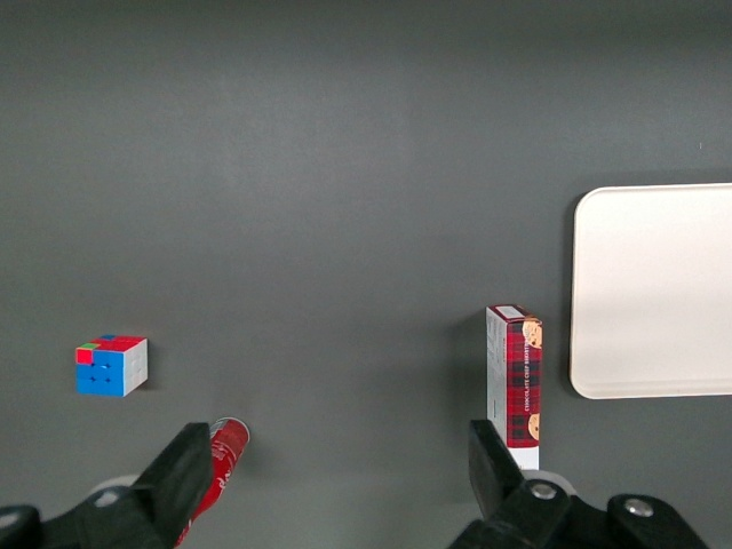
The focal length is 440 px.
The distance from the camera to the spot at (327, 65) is 519 mm.
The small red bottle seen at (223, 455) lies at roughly 500 mm from the camera.
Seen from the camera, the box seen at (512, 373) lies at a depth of 477 mm.
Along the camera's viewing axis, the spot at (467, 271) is 554 mm out.
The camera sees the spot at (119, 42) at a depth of 517 mm.
